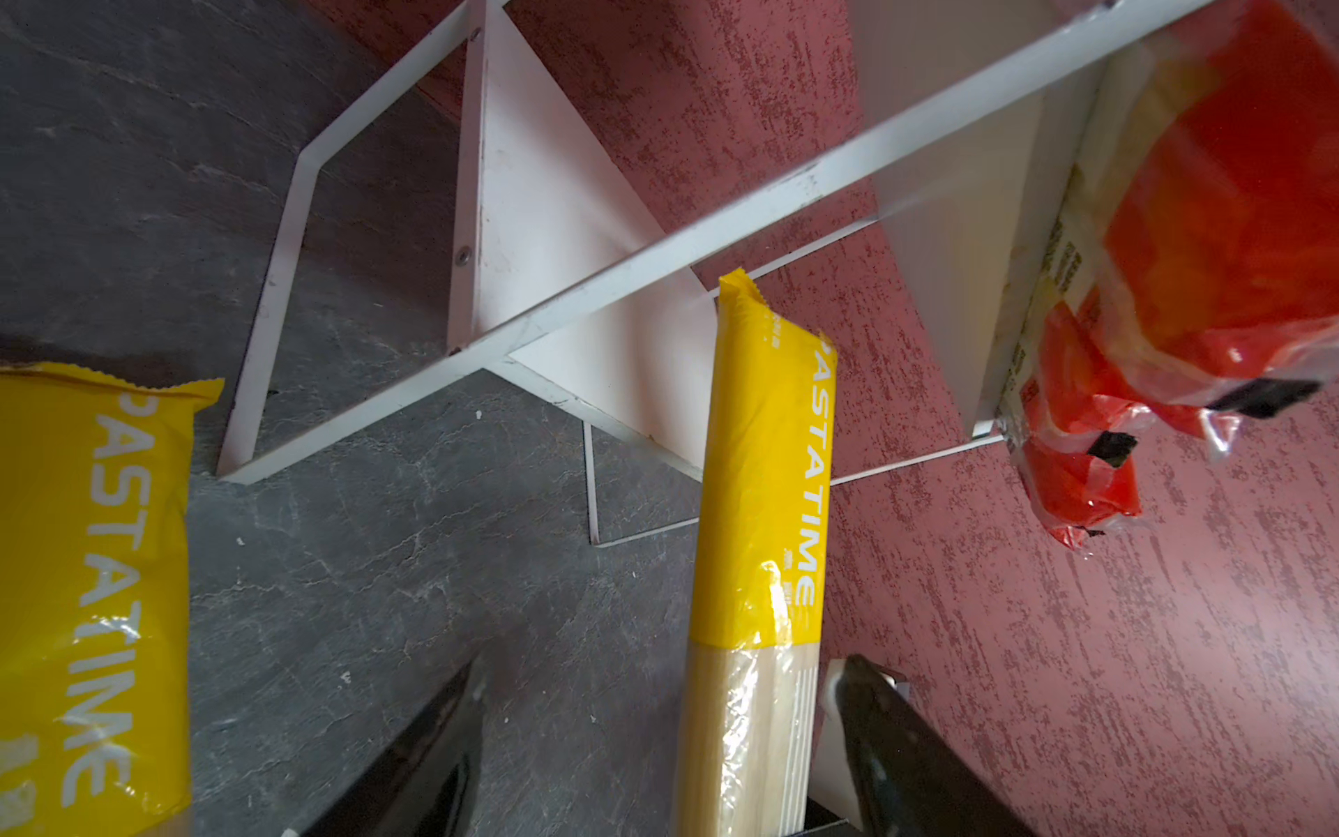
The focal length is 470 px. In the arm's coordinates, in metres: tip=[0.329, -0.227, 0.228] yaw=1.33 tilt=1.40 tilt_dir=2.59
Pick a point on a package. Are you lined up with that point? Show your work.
Package: pixel (118, 446)
Spot straight below the gripper: (187, 767)
Offset right in the image: about -0.075 m
Offset up in the image: about 0.078 m
Image right, in the arm's axes = (cos(yaw), sin(yaw)) = (cos(1.33), sin(1.33)) = (0.238, 0.971)
Image up, in the arm's axes = (-sin(yaw), cos(yaw)) = (-0.971, 0.238)
Move = offset right * image right + offset up * image up = -0.075 * (0.238, 0.971) + 0.078 * (-0.971, 0.238) = (-0.094, -0.054) m
New position = tip + move = (0.329, -0.227) + (-0.094, -0.054) = (0.235, -0.281) m
Length of the move = sqrt((-0.094)^2 + (-0.054)^2) = 0.108 m
Lined up (within 0.02 m)? 0.108 >= 0.02, so no
